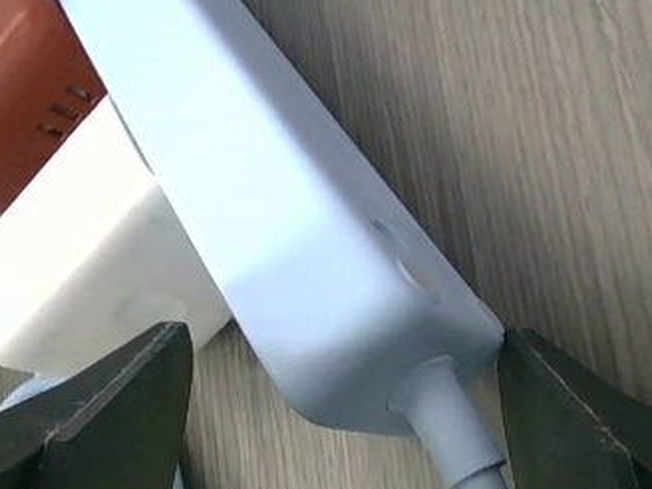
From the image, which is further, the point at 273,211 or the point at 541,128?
the point at 541,128

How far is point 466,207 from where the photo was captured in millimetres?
160

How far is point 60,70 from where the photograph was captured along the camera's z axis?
7.24 inches

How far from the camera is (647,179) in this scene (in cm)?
13.5

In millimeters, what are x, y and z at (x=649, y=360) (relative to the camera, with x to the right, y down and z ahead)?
(56, 20, 132)

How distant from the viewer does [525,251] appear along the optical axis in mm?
150

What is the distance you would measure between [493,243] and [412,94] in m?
0.04

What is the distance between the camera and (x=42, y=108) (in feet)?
0.62

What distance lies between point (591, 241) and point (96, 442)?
0.09m

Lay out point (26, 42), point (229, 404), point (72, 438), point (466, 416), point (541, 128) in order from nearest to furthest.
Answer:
point (72, 438)
point (466, 416)
point (541, 128)
point (26, 42)
point (229, 404)

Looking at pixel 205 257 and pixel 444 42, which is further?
pixel 444 42

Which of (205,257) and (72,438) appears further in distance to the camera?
(205,257)

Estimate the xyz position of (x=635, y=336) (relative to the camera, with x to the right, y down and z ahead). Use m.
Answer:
(0.054, 0.016, 0.135)

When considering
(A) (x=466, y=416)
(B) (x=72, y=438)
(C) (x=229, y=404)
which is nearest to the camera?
(B) (x=72, y=438)

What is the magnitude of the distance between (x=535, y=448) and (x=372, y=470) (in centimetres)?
6.2

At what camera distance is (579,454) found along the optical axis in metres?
0.09

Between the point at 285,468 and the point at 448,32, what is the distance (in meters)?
0.11

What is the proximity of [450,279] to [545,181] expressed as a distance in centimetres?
3.2

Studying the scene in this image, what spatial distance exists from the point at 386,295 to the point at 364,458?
0.240ft

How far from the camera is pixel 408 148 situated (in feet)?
0.56

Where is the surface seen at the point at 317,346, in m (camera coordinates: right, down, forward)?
(-0.001, 0.015, 0.116)

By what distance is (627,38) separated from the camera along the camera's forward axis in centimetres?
13.9

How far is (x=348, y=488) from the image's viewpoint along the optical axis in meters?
0.18
